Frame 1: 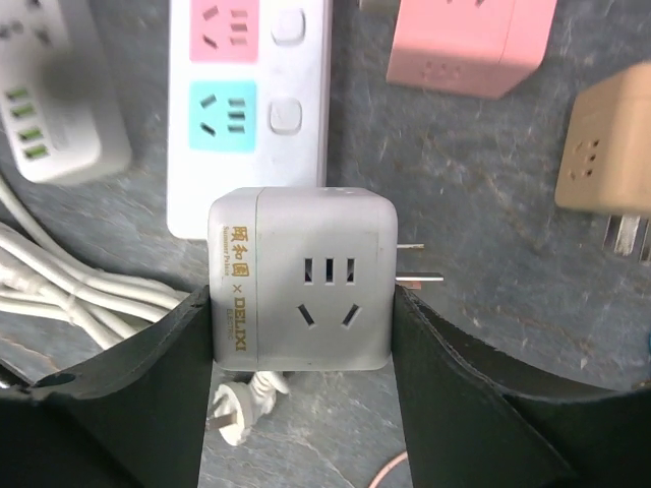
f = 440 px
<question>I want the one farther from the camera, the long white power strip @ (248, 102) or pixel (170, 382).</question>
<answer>The long white power strip @ (248, 102) is further away.</answer>
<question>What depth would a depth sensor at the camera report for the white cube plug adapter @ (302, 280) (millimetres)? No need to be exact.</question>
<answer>Around 130 mm.</answer>
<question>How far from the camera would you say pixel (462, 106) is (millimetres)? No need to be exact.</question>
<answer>232 mm.</answer>
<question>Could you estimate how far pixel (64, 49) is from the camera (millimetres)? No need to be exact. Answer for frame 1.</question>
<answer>Maybe 215 mm.</answer>
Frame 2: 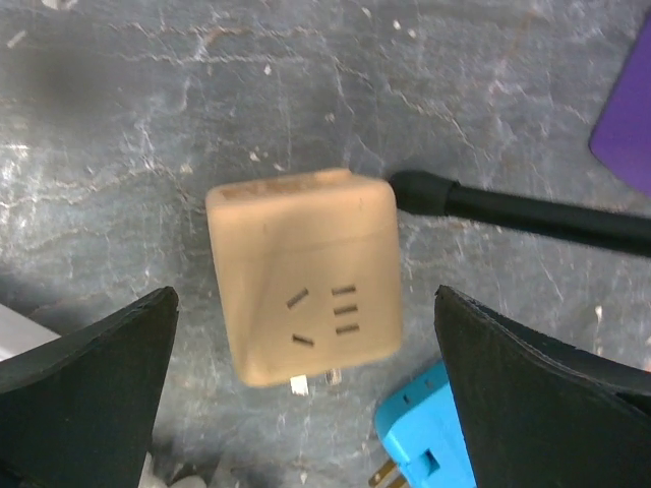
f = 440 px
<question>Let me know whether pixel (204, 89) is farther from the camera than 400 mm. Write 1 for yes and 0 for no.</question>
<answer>0</answer>
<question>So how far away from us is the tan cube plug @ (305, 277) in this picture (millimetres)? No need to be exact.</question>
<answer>Estimated at 128 mm.</answer>
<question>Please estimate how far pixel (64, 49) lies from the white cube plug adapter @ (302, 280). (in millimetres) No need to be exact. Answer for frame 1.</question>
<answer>About 186 mm apart.</answer>
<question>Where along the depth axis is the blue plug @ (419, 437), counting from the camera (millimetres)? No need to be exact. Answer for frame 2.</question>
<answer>Estimated at 206 mm.</answer>
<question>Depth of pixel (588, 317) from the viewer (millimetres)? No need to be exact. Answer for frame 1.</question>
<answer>The camera is 236 mm from pixel (588, 317).</answer>
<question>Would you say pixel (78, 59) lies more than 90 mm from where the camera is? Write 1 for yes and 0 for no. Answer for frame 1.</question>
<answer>1</answer>
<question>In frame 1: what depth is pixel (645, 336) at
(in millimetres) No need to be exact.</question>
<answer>It's roughly 234 mm from the lens.</answer>
